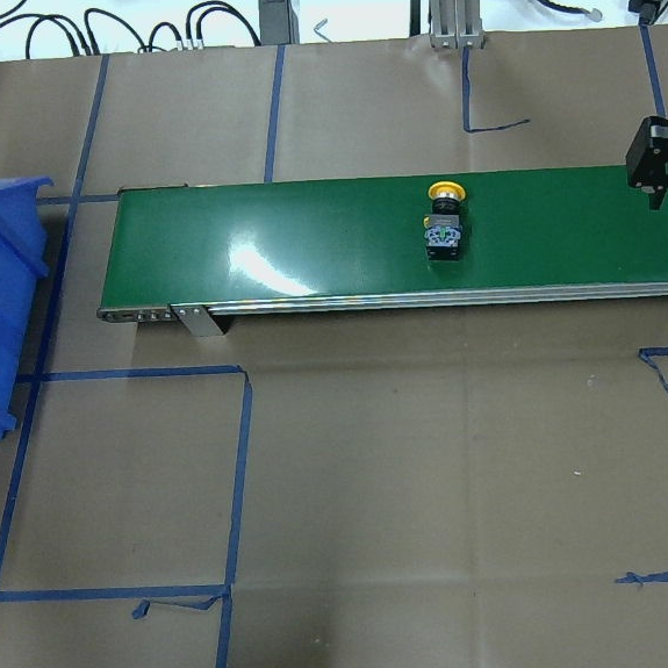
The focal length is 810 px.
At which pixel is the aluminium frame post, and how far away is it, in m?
(455, 24), 1.038 m
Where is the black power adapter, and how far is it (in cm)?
(279, 21), 120.9 cm
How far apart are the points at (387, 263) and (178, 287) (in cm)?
22.4
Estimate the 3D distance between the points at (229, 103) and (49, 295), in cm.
33.3
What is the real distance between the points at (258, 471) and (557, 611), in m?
0.334
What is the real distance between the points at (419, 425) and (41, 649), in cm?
42.6
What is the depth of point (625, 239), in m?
0.861
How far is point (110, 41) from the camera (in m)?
1.209
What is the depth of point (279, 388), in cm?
88.4
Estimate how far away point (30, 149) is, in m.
1.043
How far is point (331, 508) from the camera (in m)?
0.827
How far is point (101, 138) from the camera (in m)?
1.043
